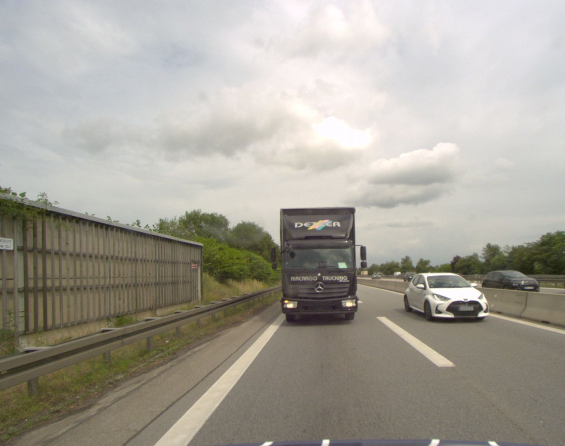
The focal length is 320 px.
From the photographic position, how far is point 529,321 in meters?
8.28

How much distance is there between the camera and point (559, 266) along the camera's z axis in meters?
57.1

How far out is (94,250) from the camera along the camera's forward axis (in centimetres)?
856

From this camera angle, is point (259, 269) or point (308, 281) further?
point (259, 269)

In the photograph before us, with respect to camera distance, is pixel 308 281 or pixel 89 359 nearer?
pixel 89 359

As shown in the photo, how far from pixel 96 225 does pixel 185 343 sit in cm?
355

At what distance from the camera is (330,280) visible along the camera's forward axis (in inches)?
357

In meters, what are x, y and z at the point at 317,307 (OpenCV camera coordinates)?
(1.05, 2.45, 9.10)

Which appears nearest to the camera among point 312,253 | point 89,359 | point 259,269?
point 89,359

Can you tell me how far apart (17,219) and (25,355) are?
2463 mm

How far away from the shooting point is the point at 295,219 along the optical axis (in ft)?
37.5

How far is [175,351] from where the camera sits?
23.5 feet

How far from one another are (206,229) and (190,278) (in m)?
24.8

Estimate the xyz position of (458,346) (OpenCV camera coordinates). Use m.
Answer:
(3.81, 2.61, 6.22)

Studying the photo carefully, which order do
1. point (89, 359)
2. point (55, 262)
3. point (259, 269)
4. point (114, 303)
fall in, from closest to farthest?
point (89, 359) < point (55, 262) < point (114, 303) < point (259, 269)

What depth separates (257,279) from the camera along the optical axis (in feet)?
132

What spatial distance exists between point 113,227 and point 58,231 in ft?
5.84

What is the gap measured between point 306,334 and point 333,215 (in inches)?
172

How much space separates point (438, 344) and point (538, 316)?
4211 millimetres

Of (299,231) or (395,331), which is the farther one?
(299,231)

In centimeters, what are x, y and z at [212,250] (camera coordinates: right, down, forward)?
(-472, 199, 2358)

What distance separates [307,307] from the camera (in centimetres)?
907

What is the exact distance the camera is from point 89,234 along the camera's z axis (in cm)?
849
